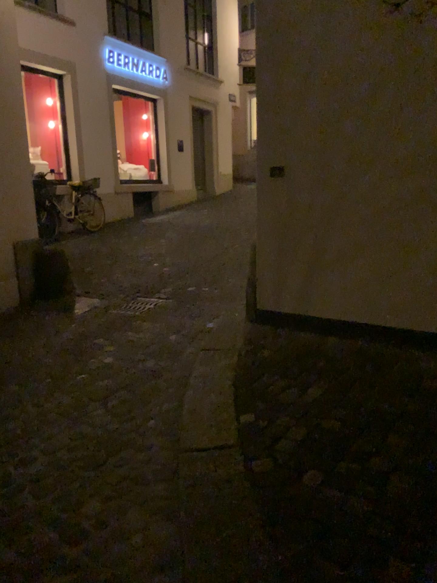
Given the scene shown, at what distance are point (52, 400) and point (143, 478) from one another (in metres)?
1.00

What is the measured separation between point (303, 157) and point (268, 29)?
885 millimetres

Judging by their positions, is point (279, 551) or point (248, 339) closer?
point (279, 551)

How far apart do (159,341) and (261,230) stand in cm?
115

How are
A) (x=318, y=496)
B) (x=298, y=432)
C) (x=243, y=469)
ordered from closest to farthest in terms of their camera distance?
(x=318, y=496) < (x=243, y=469) < (x=298, y=432)

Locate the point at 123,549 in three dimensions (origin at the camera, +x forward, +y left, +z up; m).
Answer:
(1.70, 0.34, -0.94)

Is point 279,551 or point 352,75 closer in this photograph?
point 279,551

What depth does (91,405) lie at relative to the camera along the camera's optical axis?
8.95ft

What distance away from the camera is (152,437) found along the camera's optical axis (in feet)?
7.79

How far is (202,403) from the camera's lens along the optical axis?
2566 mm

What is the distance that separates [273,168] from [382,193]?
31.7 inches

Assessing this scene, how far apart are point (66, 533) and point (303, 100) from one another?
2895mm

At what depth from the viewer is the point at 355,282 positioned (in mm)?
3305

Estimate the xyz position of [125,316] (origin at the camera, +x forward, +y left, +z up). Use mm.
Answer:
(4328, 838, -285)

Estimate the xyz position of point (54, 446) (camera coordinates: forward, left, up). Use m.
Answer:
(2.34, 0.80, -0.79)

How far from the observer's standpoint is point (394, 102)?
2.94 metres

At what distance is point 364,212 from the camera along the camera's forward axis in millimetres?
3182

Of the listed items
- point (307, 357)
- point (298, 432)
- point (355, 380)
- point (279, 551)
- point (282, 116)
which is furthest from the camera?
point (282, 116)

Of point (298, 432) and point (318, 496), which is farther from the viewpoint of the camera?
point (298, 432)

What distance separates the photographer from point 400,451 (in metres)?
2.01

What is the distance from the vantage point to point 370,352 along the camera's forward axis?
3.04 metres

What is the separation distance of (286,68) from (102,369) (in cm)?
240

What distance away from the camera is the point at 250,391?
264 cm
